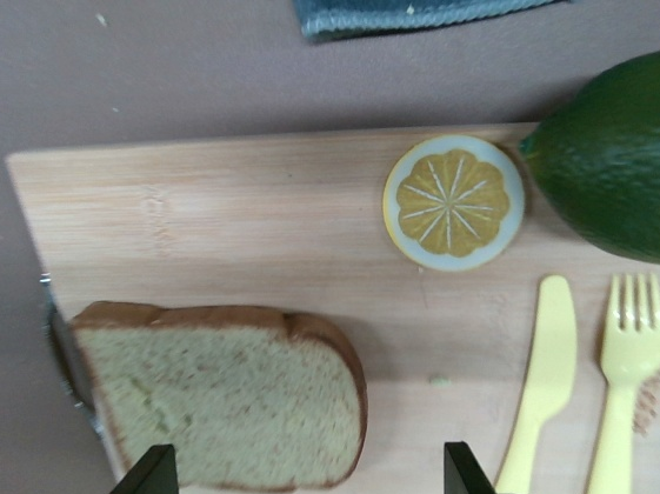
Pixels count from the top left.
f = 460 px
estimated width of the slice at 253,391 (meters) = 0.146
